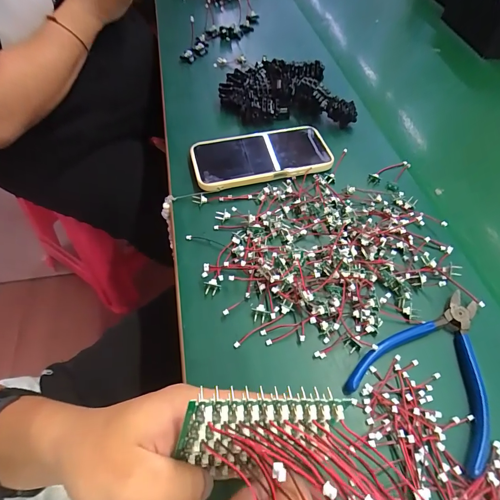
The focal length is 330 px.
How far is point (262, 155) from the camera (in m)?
0.40
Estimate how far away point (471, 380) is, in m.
0.27
